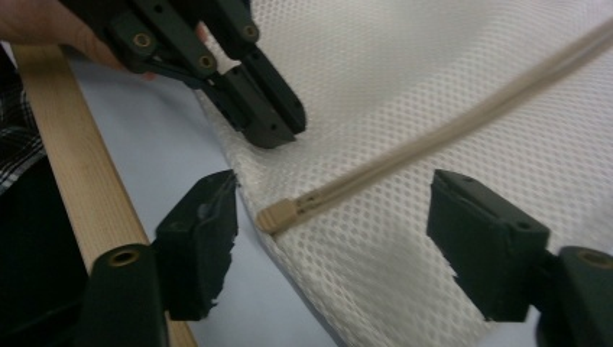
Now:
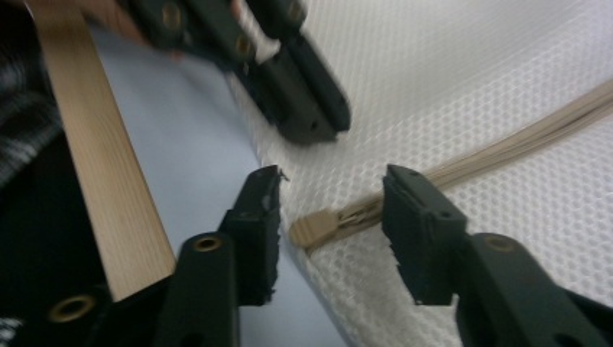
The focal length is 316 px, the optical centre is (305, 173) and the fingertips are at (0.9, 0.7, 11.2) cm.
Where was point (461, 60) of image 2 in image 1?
[401, 65]
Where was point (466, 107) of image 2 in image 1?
[406, 102]
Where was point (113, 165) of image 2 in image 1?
[95, 183]
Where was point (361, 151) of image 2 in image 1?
[318, 147]
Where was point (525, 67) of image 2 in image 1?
[452, 66]
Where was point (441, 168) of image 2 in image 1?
[388, 154]
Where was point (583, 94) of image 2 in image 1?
[503, 86]
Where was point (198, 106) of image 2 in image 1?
[172, 122]
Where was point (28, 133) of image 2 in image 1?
[10, 163]
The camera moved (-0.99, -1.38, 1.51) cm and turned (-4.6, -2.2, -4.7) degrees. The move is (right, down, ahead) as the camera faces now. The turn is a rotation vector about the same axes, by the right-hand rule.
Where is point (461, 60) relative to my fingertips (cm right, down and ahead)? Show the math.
Same point in image 1: (401, 65)
Lens distortion: small
Corrected for the turn = (401, 65) rotated by (4.6, 2.2, 4.7) degrees = (428, 43)
Disparity in x = 428 - 461 = -33 px
Pixels from centre = 428 - 305 = 123 px
Depth = (focal length * move right - pixels from centre * move ahead) / disparity = (316 * (-0.99) - 123 * 1.51) / (-33) = (-312.84 - 185.73) / (-33) = -498.57 / (-33) = 15.1 cm
Right of the camera = (x - centre x) * depth / focal length = (461 - 305) * 15.1 / 316 = 7.5 cm
Down from the camera = (y - centre y) * depth / focal length = (60 - 173) * 15.1 / 316 = -5.4 cm
Offset = (right, down, depth) - fingertips = (7.5, -5.4, 15.1) - (0.9, 0.7, 11.2) = (6.6, -6.1, 3.9) cm
Would the fingertips close on that exact spot? no
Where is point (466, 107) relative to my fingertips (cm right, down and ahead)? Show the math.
Same point in image 1: (406, 102)
Lens distortion: small
Corrected for the turn = (406, 102) rotated by (4.6, 2.2, 4.7) degrees = (429, 83)
Disparity in x = 429 - 466 = -37 px
Pixels from centre = 429 - 305 = 124 px
Depth = (focal length * move right - pixels from centre * move ahead) / disparity = (316 * (-0.99) - 124 * 1.51) / (-37) = (-312.84 - 187.24) / (-37) = -500.08 / (-37) = 13.5 cm
Right of the camera = (x - centre x) * depth / focal length = (466 - 305) * 13.5 / 316 = 6.9 cm
Down from the camera = (y - centre y) * depth / focal length = (107 - 173) * 13.5 / 316 = -2.8 cm
Offset = (right, down, depth) - fingertips = (6.9, -2.8, 13.5) - (0.9, 0.7, 11.2) = (6.0, -3.5, 2.3) cm
Would the fingertips close on that exact spot? no
